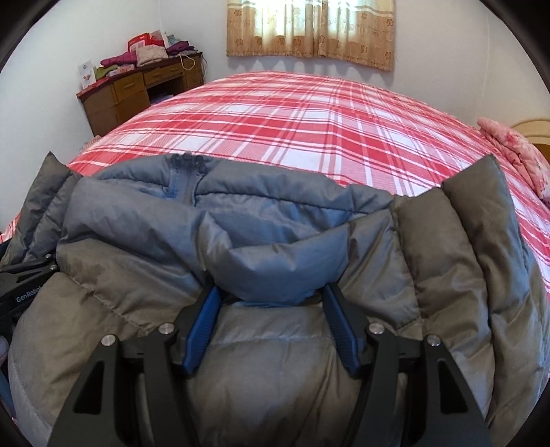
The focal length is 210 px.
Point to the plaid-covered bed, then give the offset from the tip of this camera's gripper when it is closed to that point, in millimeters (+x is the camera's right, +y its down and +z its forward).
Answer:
(292, 131), offset (33, -187, 150)

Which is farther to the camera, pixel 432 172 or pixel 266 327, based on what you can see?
pixel 432 172

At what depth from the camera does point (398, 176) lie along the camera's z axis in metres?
0.207

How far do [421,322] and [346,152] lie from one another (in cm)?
21.6

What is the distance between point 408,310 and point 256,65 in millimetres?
2154

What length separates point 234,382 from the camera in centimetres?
6.4

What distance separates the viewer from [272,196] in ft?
0.388

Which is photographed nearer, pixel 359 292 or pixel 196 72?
pixel 359 292

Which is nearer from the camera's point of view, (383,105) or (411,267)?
(411,267)

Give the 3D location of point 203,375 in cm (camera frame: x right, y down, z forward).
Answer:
(-2.5, 5.3, 6.4)

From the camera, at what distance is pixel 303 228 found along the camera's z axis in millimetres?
113

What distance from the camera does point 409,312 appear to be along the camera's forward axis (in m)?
0.086

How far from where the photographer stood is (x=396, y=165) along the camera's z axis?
0.223 meters

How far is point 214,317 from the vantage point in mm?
91

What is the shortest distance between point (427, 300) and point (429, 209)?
0.186 feet

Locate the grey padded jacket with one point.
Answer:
(275, 344)

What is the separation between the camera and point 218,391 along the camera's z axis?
0.060 metres

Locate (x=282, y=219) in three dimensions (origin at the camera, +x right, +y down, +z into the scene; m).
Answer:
(0.008, -0.008, 0.113)

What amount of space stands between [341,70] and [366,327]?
1.986m
